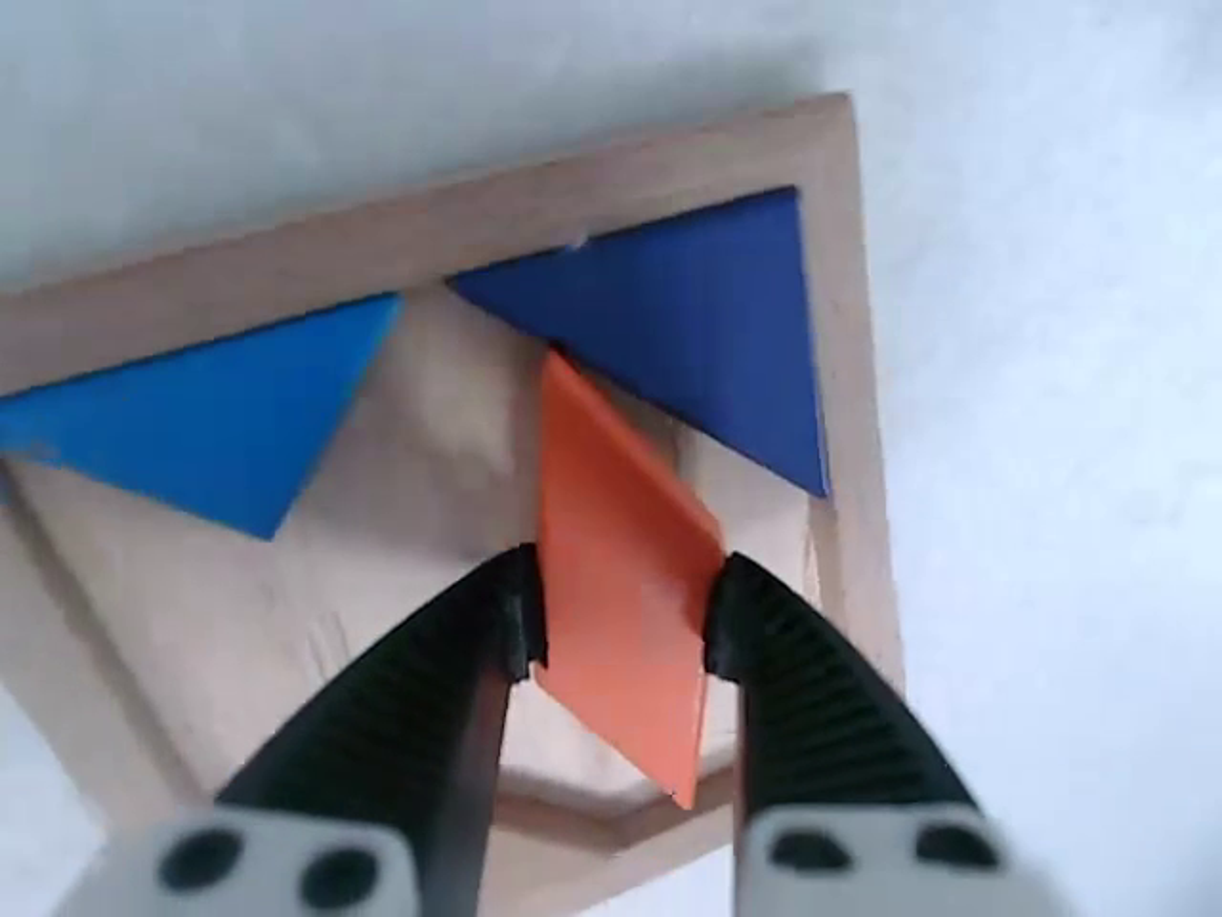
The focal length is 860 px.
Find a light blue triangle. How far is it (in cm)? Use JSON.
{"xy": [212, 409], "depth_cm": 10.8}
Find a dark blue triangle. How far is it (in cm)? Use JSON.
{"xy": [688, 325], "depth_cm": 12.1}
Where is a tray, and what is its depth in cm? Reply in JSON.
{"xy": [575, 191], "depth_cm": 11.2}
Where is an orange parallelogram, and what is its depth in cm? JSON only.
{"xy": [611, 480], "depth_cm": 12.1}
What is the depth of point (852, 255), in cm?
12.6
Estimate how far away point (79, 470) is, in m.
0.106
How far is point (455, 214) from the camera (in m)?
0.109
